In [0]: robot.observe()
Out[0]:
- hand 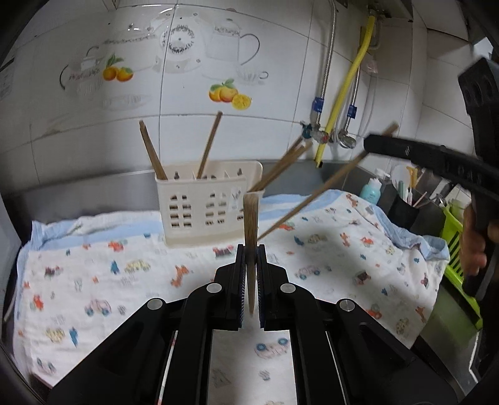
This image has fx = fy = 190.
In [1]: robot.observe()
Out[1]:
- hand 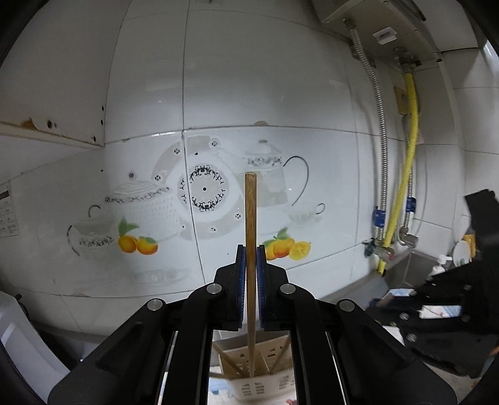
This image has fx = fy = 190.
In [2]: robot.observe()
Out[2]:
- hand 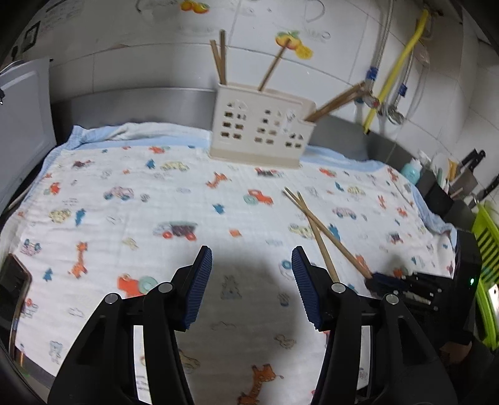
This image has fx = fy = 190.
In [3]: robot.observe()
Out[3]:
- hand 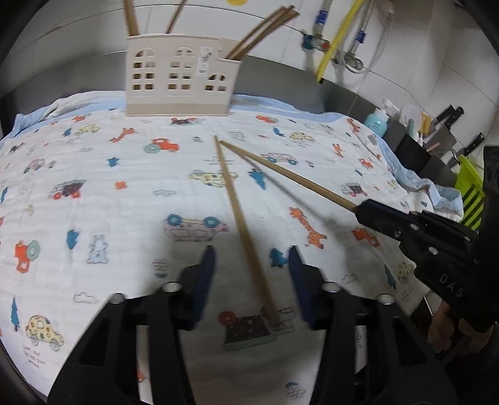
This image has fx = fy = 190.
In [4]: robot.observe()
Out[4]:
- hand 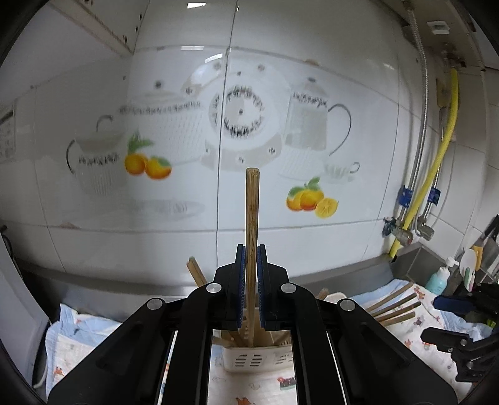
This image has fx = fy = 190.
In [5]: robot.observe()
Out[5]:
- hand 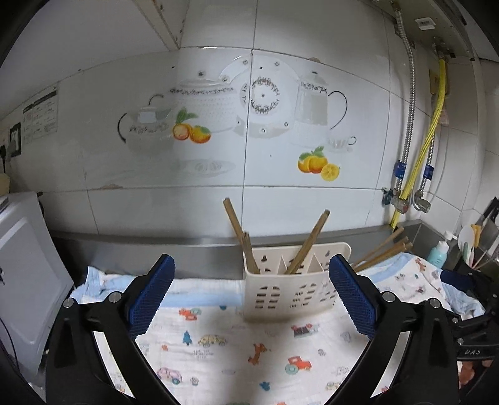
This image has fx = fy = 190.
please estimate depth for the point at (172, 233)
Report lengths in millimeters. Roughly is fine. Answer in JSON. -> {"result_mm": 363}
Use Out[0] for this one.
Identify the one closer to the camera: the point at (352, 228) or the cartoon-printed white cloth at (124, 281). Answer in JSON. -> {"result": "cartoon-printed white cloth at (124, 281)"}
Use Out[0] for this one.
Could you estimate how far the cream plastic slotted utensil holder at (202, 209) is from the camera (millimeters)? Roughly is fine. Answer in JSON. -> {"result_mm": 319}
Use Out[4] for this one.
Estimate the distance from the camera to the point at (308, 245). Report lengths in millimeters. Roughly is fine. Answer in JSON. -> {"result_mm": 326}
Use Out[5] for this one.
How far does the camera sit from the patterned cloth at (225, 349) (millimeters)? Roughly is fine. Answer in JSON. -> {"result_mm": 256}
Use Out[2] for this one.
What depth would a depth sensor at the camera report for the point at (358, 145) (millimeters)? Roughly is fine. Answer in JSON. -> {"result_mm": 538}
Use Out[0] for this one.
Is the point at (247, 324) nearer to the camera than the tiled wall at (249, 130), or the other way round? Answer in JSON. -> {"result": "point at (247, 324)"}
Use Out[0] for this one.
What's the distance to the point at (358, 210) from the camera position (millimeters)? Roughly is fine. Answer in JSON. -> {"result_mm": 551}
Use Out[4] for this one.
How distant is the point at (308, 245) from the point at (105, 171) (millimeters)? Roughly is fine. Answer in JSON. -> {"result_mm": 342}
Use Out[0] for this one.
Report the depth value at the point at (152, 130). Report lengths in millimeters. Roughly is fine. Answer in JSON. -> {"result_mm": 334}
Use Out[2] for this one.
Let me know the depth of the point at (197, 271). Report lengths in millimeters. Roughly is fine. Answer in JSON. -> {"result_mm": 91}
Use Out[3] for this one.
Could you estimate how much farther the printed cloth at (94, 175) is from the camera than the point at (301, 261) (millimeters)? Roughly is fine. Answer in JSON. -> {"result_mm": 58}
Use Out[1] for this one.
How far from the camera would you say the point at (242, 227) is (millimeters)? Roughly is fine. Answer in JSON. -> {"result_mm": 297}
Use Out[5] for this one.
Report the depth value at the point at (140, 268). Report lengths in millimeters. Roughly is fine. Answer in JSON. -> {"result_mm": 351}
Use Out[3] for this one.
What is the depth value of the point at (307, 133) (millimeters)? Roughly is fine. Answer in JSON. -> {"result_mm": 363}
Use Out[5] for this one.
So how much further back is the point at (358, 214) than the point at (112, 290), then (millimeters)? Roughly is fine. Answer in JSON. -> {"result_mm": 118}
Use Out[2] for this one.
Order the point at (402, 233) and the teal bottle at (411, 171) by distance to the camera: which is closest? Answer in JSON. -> {"result": "point at (402, 233)"}
